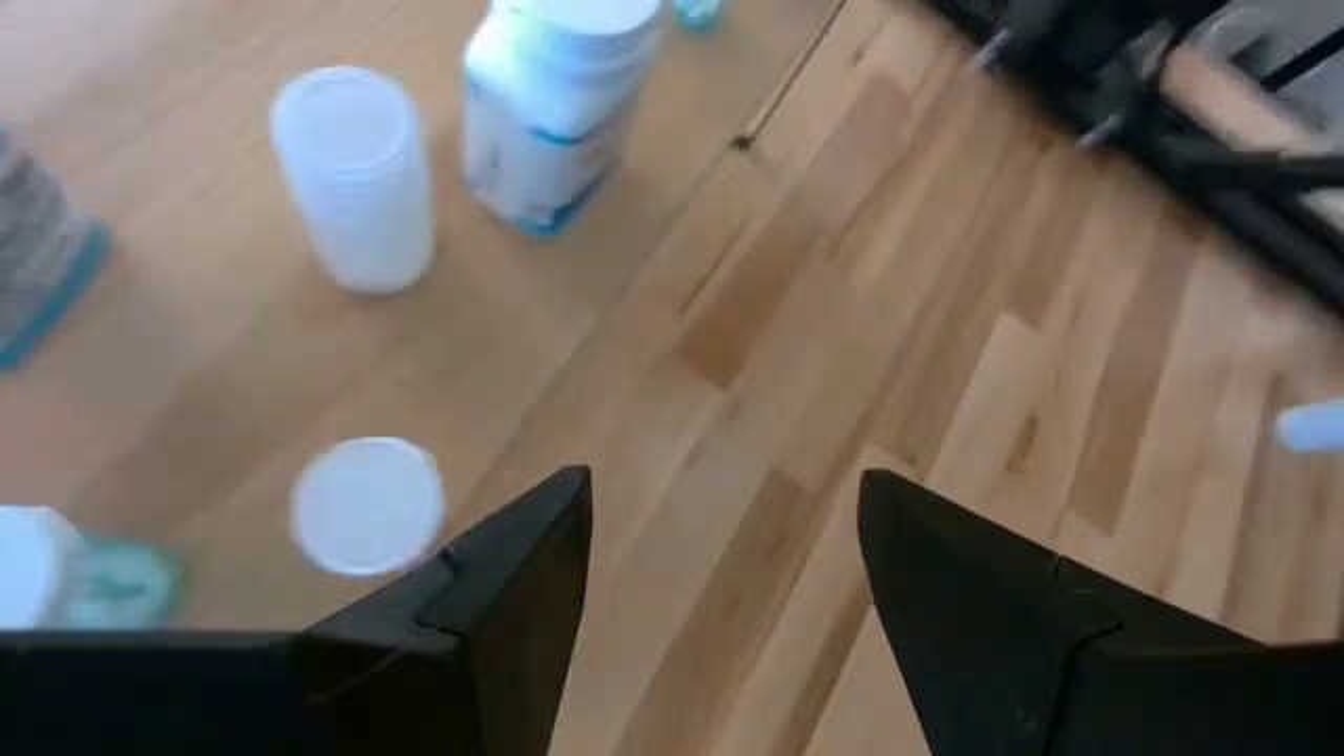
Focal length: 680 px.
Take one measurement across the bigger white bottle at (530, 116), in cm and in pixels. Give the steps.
Actual size: about 4.4 cm
Endpoints: (465, 114), (629, 119)
Size in pixels = sqrt((629 - 465)^2 + (119 - 114)^2) = 164 px
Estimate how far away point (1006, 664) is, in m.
0.068
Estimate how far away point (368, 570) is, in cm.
12.8
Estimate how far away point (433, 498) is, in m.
0.134
